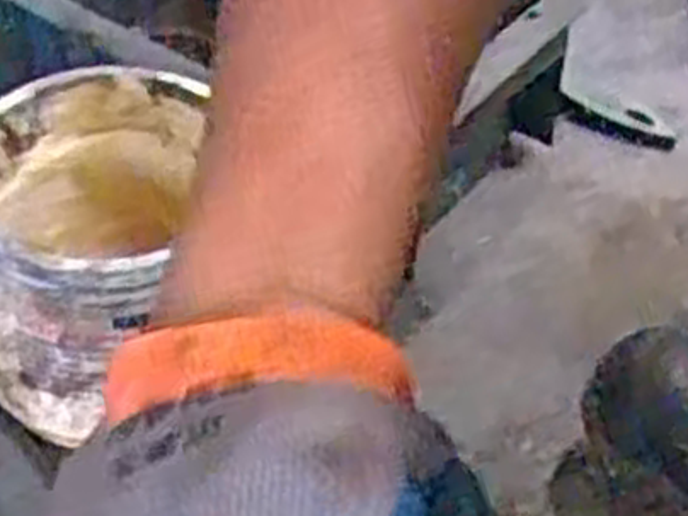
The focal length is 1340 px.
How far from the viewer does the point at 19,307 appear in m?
0.62

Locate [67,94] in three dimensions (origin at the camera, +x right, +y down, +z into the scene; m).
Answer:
(-0.146, -0.086, 0.696)

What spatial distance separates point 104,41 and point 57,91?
9.4cm

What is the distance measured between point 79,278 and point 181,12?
1.159 ft

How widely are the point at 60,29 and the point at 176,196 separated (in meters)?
0.12

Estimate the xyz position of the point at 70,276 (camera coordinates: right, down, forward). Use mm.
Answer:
(-122, 8, 593)

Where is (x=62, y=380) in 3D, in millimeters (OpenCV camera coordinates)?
(-137, 59, 643)

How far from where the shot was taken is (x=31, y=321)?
62.3 centimetres

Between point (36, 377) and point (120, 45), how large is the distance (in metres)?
0.23

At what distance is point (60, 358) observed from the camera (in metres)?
0.63

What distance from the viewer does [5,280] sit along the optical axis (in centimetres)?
61.7

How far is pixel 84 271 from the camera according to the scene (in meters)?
0.59

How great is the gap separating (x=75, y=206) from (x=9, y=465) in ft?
0.53

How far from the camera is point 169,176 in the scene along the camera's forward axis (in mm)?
767

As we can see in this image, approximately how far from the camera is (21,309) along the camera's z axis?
0.62 m

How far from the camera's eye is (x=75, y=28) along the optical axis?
30.35 inches

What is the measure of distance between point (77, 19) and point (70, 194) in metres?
0.11

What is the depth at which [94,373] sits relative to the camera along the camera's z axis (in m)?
0.63
